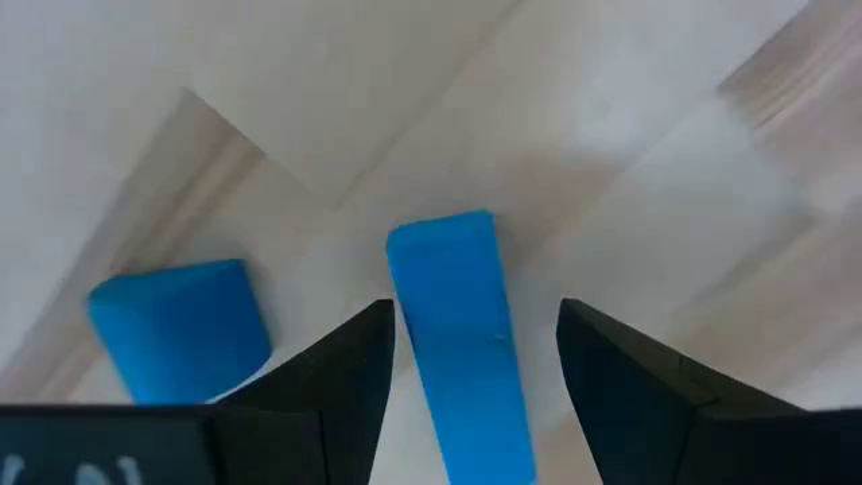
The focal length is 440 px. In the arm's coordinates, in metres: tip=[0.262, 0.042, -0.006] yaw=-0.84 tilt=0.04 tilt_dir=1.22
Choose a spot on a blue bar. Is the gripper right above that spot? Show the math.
Blue bar: pixel (458, 324)
Going straight down, the gripper lands at: (478, 320)
Gap right in the image: about -0.005 m
Gap up in the image: about 0.003 m
Image right, in the arm's axes = (cos(yaw), sin(yaw)) = (cos(-0.84), sin(-0.84)) = (0.667, -0.745)
Image up, in the arm's axes = (-sin(yaw), cos(yaw)) = (0.745, 0.667)
Move = gap right * image right + gap up * image up = -0.005 * (0.667, -0.745) + 0.003 * (0.745, 0.667) = (-0.001, 0.006) m
Goal = tip + move = (0.262, 0.042) + (-0.001, 0.006) = (0.261, 0.048) m
Distance to move = sqrt((-0.001)^2 + 0.006^2) = 0.006 m
Lined up (within 0.02 m)? 0.006 < 0.02, so yes
